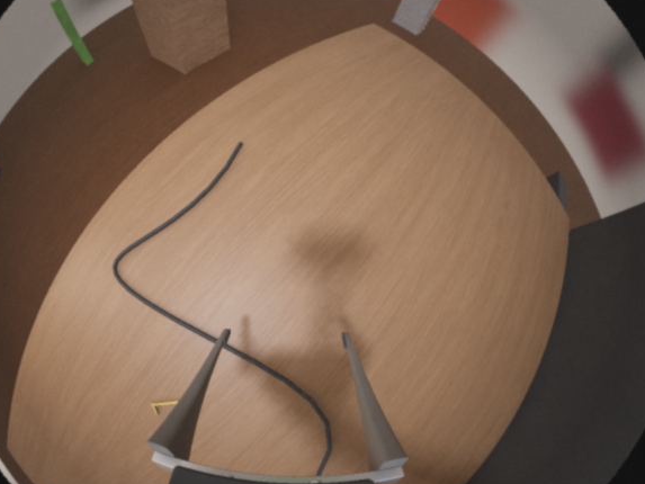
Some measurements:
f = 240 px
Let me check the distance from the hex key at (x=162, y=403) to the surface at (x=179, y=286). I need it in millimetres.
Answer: 134
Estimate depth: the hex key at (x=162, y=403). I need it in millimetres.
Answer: 169
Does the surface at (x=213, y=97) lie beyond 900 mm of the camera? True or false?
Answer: true
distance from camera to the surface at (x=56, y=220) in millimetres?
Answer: 817
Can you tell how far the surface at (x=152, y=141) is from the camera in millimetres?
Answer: 1056
